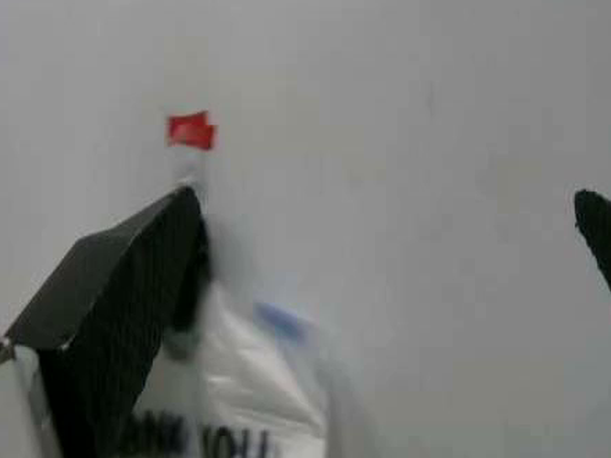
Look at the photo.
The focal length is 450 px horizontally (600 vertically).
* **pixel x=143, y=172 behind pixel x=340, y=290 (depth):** 0.072 meters
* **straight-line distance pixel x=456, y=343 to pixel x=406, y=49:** 0.218 meters
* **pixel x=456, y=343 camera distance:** 0.411 meters
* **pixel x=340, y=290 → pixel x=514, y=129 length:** 0.200 meters
